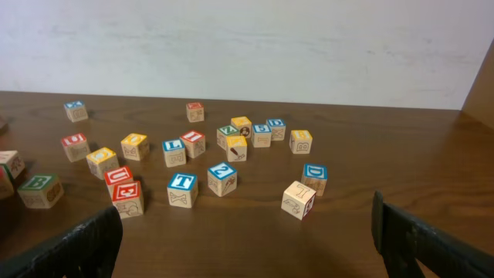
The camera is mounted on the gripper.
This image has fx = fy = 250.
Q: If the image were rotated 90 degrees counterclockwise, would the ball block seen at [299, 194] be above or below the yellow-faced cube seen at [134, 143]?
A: above
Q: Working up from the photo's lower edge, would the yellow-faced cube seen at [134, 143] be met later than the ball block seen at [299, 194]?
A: yes
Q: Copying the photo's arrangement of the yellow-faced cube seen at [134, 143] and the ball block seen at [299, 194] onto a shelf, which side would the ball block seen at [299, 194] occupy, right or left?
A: right
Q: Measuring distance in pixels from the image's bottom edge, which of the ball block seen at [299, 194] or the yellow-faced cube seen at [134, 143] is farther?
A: the yellow-faced cube
